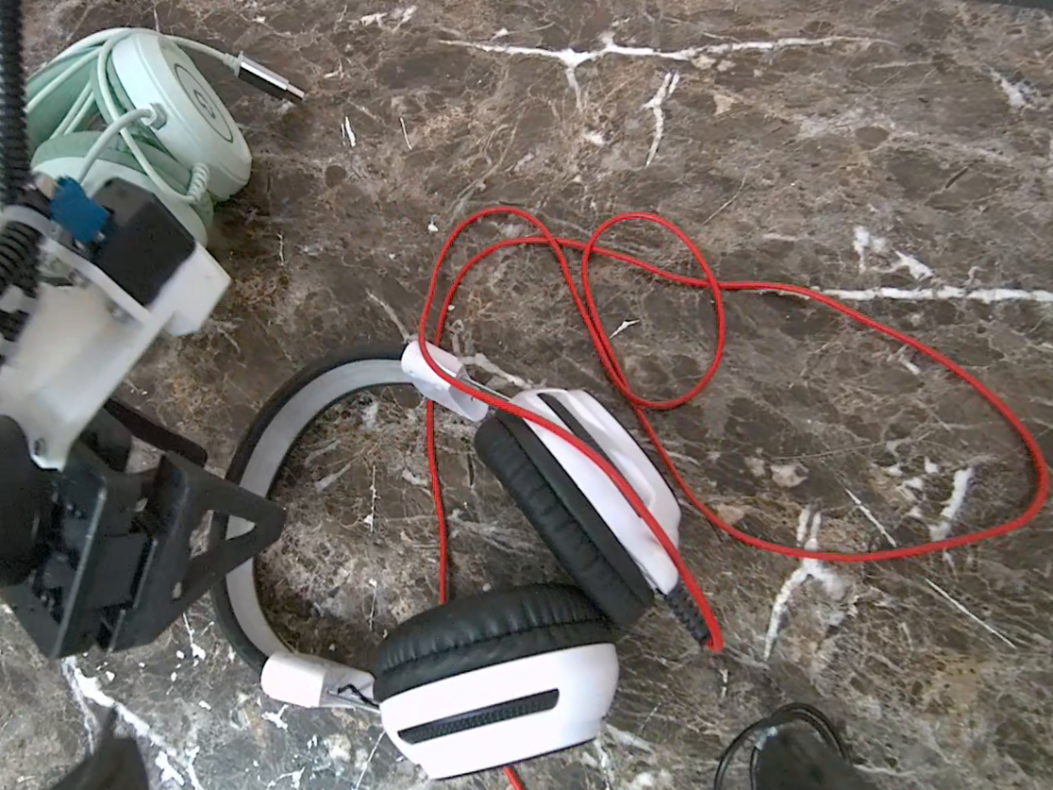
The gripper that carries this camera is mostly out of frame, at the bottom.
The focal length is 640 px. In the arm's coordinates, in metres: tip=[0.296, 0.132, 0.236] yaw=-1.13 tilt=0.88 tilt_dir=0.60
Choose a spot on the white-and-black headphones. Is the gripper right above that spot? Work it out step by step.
White-and-black headphones: pixel (493, 697)
Going straight down, the gripper lands at: (528, 722)
Offset right in the picture ≈ -0.011 m
Offset up in the picture ≈ 0.007 m
Picture right, in the arm's axes = (cos(yaw), sin(yaw)) = (cos(-1.13), sin(-1.13)) = (0.427, -0.904)
Picture up, in the arm's axes = (-sin(yaw), cos(yaw)) = (0.904, 0.427)
Move = offset right × picture right + offset up × picture up = -0.011 × (0.427, -0.904) + 0.007 × (0.904, 0.427) = (0.002, 0.013) m
Goal = tip + move = (0.296, 0.132) + (0.002, 0.013) = (0.298, 0.145) m
Distance to move = √(0.002² + 0.013²) = 0.013 m
Lined up (within 0.02 m)? 0.013 < 0.02, so yes
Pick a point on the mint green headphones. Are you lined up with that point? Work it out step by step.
Mint green headphones: pixel (149, 110)
Going straight down, the gripper lands at: (528, 722)
Offset right in the picture ≈ -0.193 m
Offset up in the picture ≈ 0.289 m
Picture right, in the arm's axes = (cos(yaw), sin(yaw)) = (cos(-1.13), sin(-1.13)) = (0.427, -0.904)
Picture up, in the arm's axes = (-sin(yaw), cos(yaw)) = (0.904, 0.427)
Move = offset right × picture right + offset up × picture up = -0.193 × (0.427, -0.904) + 0.289 × (0.904, 0.427) = (0.179, 0.298) m
Goal = tip + move = (0.296, 0.132) + (0.179, 0.298) = (0.475, 0.430) m
Distance to move = √(0.179² + 0.298²) = 0.348 m
Lined up (within 0.02 m)? 0.348 ≥ 0.02, so no
